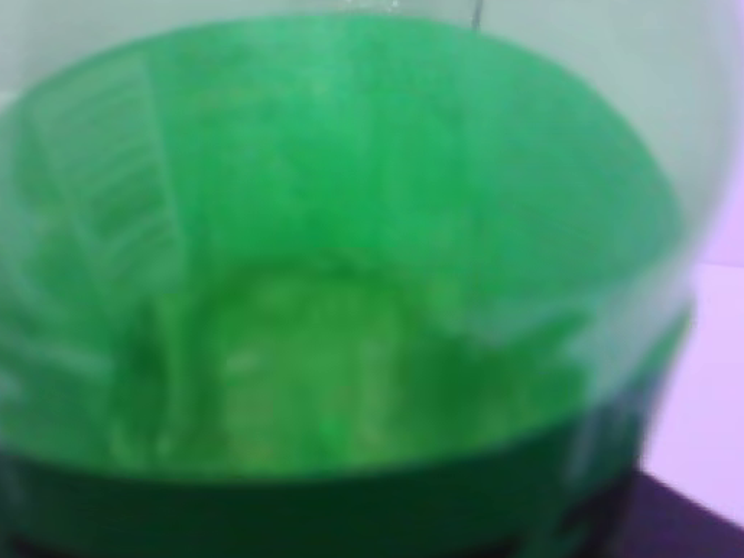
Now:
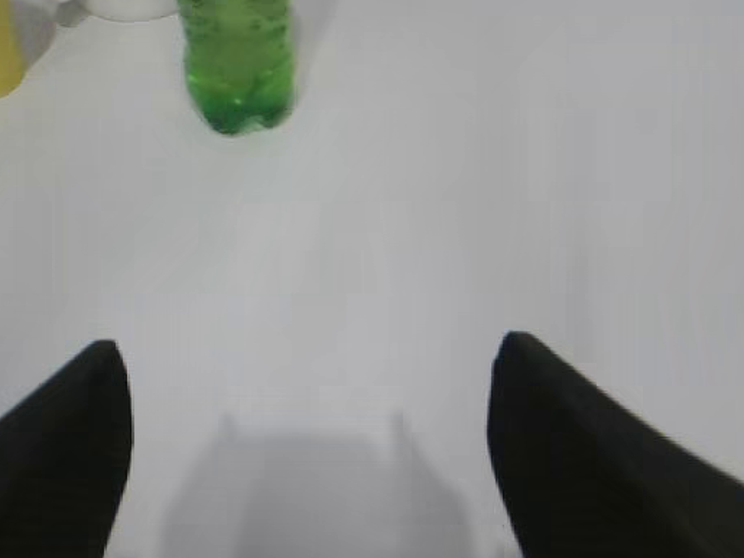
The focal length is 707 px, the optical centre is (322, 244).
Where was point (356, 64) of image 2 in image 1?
out of view
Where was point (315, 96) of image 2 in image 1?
out of view
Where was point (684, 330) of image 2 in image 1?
out of view
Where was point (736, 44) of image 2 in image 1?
out of view
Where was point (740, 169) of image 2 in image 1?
out of view
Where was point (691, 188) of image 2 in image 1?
out of view
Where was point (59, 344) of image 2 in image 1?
out of view
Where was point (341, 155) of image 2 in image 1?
out of view
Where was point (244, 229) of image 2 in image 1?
out of view
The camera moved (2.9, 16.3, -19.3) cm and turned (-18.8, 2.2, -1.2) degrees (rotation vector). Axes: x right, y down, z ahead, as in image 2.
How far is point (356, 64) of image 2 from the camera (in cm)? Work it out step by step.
Match in image 1: out of view, so can't triangulate
Estimated depth ~ 37.4 cm
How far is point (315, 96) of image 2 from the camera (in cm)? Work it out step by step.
Match in image 1: out of view, so can't triangulate
Estimated depth ~ 35.8 cm
